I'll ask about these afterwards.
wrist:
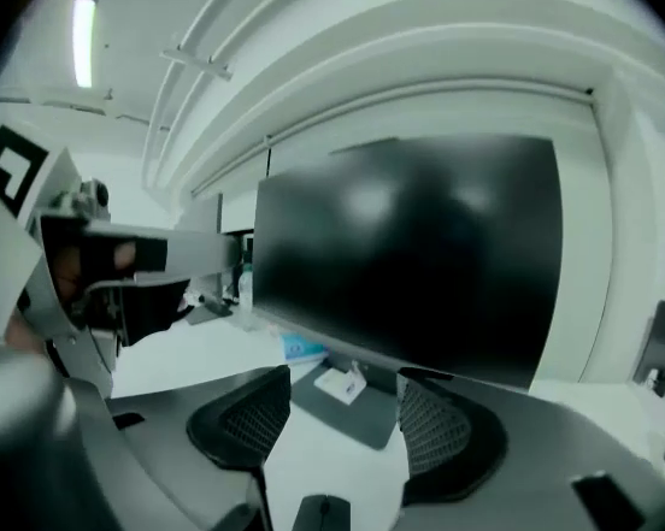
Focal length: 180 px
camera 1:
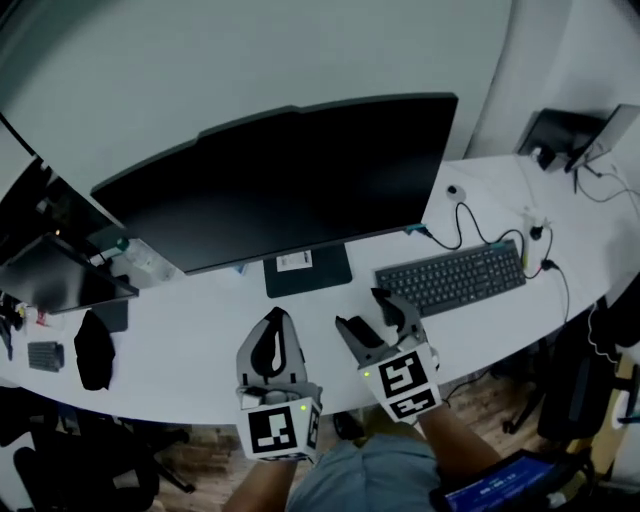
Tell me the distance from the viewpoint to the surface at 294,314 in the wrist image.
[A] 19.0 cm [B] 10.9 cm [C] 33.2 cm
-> [C]
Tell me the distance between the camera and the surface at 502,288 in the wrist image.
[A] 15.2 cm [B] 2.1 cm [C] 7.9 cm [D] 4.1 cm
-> [A]
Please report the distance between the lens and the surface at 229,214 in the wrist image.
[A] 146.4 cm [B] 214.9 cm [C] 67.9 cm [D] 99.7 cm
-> [A]
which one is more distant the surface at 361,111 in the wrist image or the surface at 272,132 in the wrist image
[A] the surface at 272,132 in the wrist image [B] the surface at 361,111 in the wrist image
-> [A]
